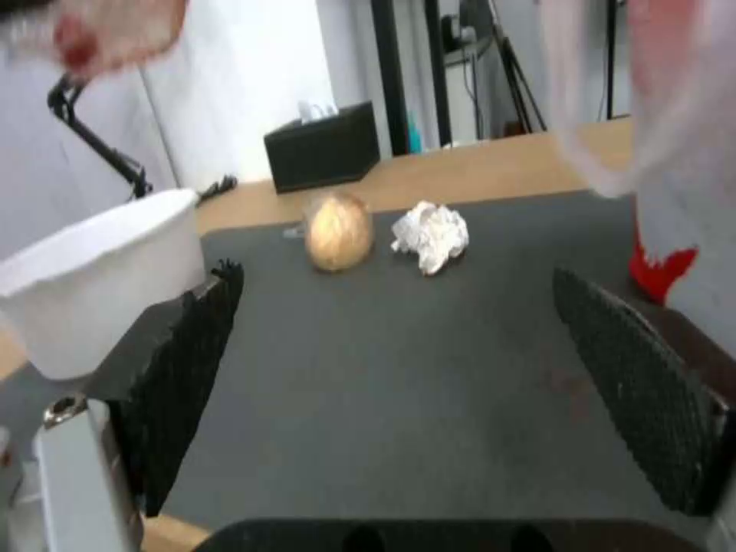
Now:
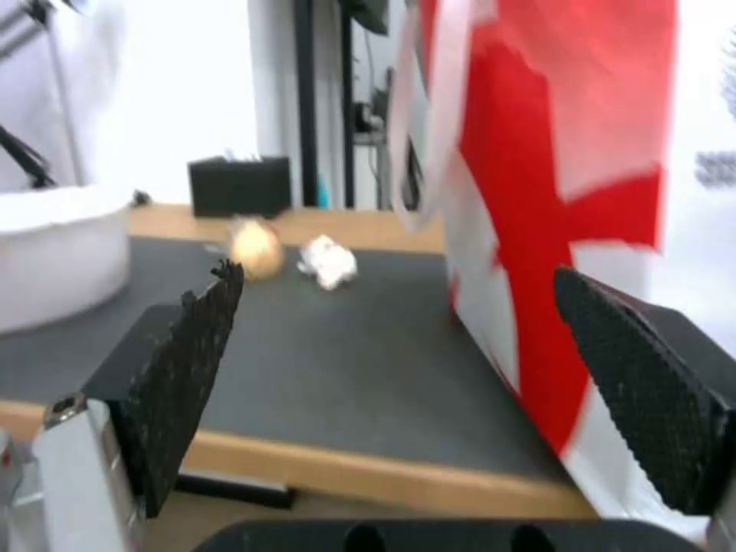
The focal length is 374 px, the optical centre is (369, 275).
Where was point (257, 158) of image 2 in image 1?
[335, 112]
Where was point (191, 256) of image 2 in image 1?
[271, 245]
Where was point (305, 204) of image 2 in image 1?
[395, 153]
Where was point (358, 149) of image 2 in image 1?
[450, 71]
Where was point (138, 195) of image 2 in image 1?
[225, 179]
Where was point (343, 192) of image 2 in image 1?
[437, 128]
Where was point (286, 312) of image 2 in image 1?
[378, 316]
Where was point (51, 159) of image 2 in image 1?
[147, 163]
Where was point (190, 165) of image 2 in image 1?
[266, 138]
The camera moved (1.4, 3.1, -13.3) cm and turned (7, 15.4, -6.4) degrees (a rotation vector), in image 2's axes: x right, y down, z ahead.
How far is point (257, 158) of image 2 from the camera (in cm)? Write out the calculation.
In image 1: (335, 112)
Lens distortion: small, but non-square pixels can throw off triangulation
Depth by eye ~ 86.5 cm
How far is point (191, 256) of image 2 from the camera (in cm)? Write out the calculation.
In image 1: (271, 245)
Lens distortion: small
Without the rotation = (271, 245) rotated by (-7, -15.4, 6.4) degrees = (155, 272)
Parallax in x = 155 - 191 = -36 px
Pixels from centre = 155 - 369 = -214 px
Depth = (focal length * move right - pixels from centre * move ahead) / parallax = (374 * 1.4 - (-214) * (-13.3)) / (-36) = (523.6 - 2846.2) / (-36) = -2322.6 / (-36) = 64.5 cm
